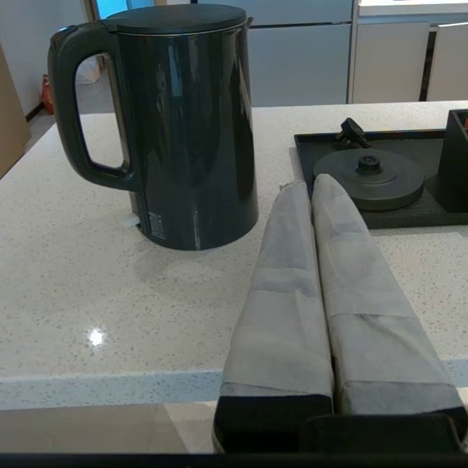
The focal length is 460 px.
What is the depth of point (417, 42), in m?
1.957
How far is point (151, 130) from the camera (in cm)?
42.2
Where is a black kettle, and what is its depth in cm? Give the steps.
Pixel: (184, 121)
Endpoints: (148, 7), (156, 243)
Apparent size = √((156 − 148)² + (243 − 7)²) = 236 px
Actual size ≈ 23.2 cm
Distance from the camera = focal length × actual size ÷ apparent size = 460 × 23.2 ÷ 236 = 45.2 cm
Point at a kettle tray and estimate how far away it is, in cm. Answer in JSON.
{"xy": [450, 205], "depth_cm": 54.7}
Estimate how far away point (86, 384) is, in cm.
36.4
